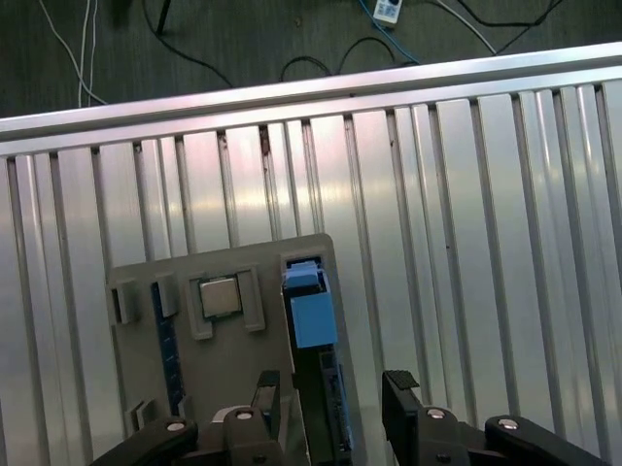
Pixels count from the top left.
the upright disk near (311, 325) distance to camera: 20 centimeters.
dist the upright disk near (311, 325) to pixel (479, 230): 23 centimeters.
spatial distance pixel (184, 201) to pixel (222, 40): 105 centimeters.
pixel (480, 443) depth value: 11 centimeters.
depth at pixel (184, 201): 36 centimeters.
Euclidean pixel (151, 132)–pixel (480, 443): 36 centimeters.
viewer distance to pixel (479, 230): 36 centimeters.
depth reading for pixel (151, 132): 36 centimeters.
